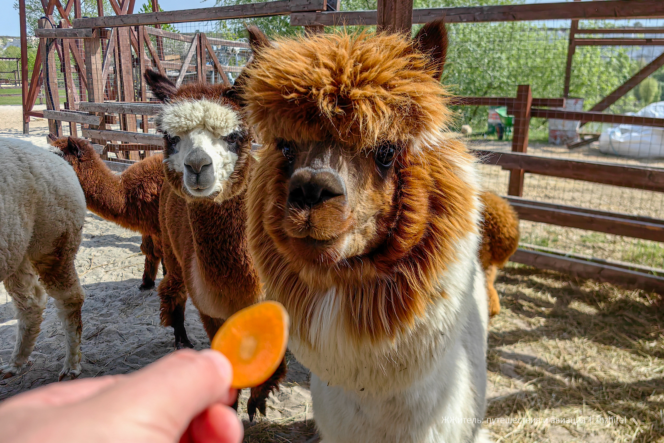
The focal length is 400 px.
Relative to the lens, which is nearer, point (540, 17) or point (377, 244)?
point (377, 244)

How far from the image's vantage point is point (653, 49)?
9.64 m

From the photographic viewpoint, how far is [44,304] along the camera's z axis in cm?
342

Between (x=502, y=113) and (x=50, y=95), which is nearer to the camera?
(x=50, y=95)

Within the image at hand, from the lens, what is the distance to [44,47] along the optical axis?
8.99m

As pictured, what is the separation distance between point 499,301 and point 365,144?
3743 mm

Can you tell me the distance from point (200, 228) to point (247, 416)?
148cm

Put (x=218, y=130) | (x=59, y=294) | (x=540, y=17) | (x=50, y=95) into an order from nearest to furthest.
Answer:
(x=218, y=130) < (x=59, y=294) < (x=540, y=17) < (x=50, y=95)

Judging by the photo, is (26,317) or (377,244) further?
(26,317)

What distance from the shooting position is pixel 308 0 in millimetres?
4383

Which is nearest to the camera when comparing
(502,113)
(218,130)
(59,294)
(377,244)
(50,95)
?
(377,244)

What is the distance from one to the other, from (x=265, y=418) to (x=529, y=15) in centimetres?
447

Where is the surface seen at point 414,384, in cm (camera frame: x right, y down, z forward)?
(31, 62, 151)

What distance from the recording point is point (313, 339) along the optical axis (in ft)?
4.79

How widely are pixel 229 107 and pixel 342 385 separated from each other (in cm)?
200

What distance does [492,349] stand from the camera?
3.68m

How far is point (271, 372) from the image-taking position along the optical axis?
2.57ft

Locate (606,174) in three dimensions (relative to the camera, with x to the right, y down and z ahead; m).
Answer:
(3.00, -0.51, 4.38)

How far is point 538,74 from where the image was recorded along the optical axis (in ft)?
45.5

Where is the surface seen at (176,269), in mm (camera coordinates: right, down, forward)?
(-1310, 403, 3385)

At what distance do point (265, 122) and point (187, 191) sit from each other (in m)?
1.36

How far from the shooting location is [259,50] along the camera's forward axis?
69.4 inches

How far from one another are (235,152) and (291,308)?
1573 millimetres
